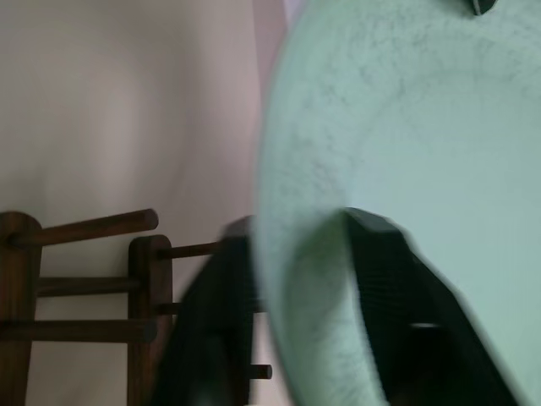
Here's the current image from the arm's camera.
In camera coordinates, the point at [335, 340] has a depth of 3.7 inches.
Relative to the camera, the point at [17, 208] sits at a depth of 5.7 inches.
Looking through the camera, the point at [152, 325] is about 4.7 inches away.
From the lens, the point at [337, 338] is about 3.7 inches away.
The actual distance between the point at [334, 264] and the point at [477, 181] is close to 2.6 inches.
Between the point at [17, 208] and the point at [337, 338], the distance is 5.6 inches.
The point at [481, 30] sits 4.7 inches from the camera.
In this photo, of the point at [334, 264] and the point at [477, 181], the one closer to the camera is the point at [334, 264].
